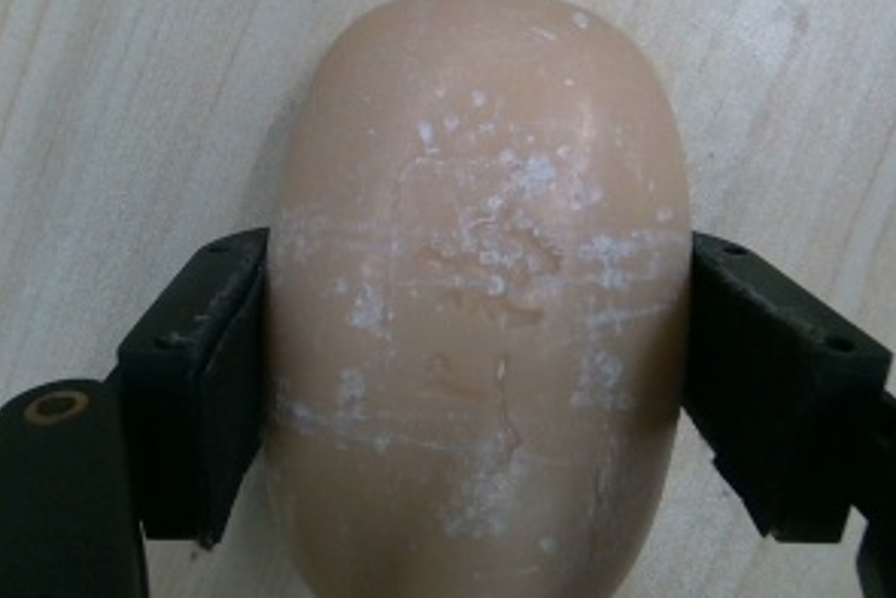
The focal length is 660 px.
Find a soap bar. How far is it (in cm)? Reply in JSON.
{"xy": [478, 256], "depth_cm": 7.2}
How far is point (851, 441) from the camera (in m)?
0.067
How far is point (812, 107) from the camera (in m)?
0.107
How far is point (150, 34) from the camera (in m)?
0.106
